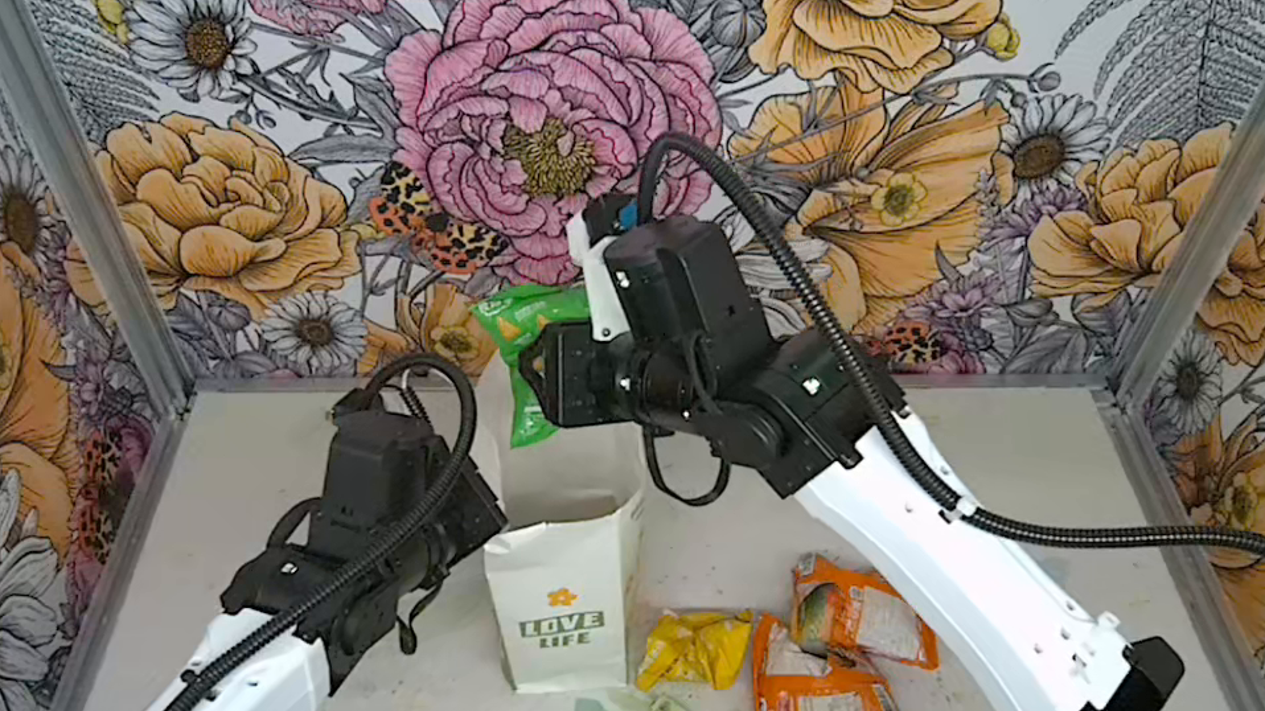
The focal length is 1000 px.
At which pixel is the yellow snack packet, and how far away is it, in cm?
(682, 648), 89.5 cm
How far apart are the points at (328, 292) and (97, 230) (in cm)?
24.5
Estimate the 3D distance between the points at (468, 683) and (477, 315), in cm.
42.0
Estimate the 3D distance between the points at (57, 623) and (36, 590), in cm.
5.5
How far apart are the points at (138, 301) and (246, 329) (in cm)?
12.3
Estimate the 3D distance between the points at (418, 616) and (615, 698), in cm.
31.0
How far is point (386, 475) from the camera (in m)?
0.609
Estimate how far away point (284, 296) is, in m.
1.182
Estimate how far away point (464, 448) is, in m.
0.618
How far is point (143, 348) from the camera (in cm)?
120.5
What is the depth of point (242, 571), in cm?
59.8
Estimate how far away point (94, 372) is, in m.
1.106
